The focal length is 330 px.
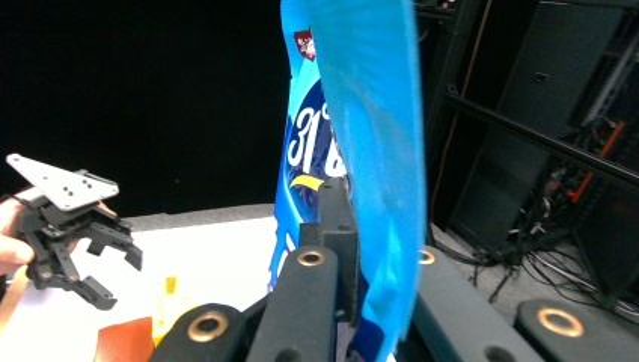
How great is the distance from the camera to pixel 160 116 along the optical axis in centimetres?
118.9

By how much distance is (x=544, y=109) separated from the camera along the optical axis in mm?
1203

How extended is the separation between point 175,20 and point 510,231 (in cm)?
160.7

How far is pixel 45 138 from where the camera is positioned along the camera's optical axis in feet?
3.669

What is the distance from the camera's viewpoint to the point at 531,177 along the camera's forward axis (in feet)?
4.453

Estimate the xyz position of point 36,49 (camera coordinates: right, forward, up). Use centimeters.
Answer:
(-86.0, 99.3, 40.3)

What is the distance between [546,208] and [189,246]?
5.732 feet

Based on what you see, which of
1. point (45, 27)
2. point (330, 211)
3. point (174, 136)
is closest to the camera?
point (330, 211)

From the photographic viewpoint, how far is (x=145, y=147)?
4.031 feet

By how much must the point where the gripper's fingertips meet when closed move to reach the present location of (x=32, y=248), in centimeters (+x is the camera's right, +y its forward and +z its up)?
(-29.1, 20.8, -5.9)

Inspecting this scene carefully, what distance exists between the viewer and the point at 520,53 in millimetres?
1186

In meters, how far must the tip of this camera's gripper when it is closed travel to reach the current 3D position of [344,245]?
0.033

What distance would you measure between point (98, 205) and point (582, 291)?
1.923 m

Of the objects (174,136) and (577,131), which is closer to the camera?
(174,136)

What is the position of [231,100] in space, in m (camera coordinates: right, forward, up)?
(-0.327, 1.221, 0.302)

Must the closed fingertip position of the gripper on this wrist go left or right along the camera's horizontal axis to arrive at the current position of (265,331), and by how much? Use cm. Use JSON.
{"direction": "left", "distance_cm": 1.7}

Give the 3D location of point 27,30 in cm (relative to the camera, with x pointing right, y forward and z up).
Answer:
(-86.5, 97.0, 44.7)

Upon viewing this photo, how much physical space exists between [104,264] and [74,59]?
0.904 m

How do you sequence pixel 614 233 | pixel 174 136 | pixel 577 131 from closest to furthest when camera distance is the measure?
pixel 174 136
pixel 614 233
pixel 577 131

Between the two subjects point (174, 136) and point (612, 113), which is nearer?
point (174, 136)

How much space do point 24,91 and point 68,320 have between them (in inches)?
40.19

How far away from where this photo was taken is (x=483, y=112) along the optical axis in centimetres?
116.8

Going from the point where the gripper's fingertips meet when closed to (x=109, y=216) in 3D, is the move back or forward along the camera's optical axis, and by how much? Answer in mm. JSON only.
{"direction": "forward", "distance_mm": 271}

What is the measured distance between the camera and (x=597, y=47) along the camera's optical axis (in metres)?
1.068

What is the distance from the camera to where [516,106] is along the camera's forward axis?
1.248 metres

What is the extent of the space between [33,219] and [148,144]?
981 mm

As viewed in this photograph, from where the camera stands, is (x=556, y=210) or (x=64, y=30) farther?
(x=556, y=210)
